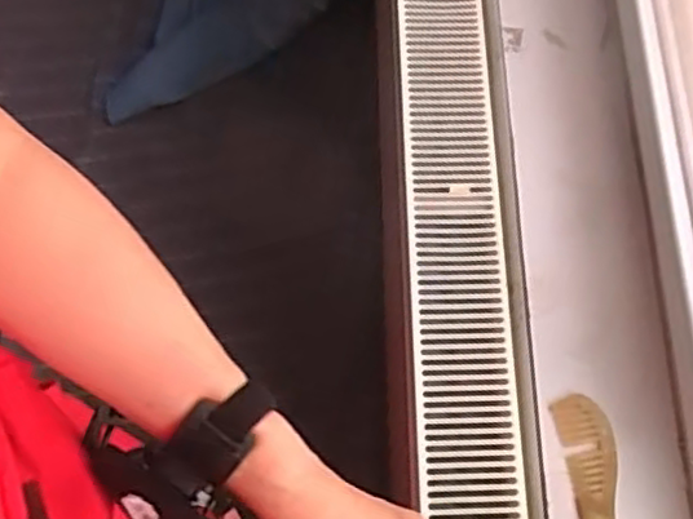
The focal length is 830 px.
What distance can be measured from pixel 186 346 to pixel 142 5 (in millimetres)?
1268

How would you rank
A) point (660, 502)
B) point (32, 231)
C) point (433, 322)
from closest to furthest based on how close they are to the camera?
point (32, 231) < point (660, 502) < point (433, 322)

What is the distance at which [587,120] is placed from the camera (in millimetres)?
844

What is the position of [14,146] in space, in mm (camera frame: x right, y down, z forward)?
(-150, -51, 392)

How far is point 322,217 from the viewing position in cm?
141.9

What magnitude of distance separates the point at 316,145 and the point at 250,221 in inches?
6.82

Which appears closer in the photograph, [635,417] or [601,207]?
[635,417]

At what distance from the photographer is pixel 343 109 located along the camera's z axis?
1.440m

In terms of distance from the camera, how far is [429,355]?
2.611 feet

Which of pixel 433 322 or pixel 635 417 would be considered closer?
pixel 635 417

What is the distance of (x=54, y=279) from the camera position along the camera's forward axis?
0.393 m

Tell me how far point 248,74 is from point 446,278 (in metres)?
0.775

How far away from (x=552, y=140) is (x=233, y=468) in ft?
1.932

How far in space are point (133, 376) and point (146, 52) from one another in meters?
1.165

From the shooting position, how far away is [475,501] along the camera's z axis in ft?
2.390

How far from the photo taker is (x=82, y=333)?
0.401 metres

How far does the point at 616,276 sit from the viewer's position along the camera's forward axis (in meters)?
0.777

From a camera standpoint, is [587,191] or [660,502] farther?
[587,191]

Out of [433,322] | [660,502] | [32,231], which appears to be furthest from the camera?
[433,322]

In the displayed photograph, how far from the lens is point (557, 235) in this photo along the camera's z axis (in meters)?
0.845

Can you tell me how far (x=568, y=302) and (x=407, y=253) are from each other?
0.163m

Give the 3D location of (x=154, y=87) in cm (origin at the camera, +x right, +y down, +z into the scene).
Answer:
(-32.6, -29.5, 145.8)

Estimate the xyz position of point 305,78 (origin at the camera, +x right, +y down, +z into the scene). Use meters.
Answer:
(-0.068, -0.314, 1.451)
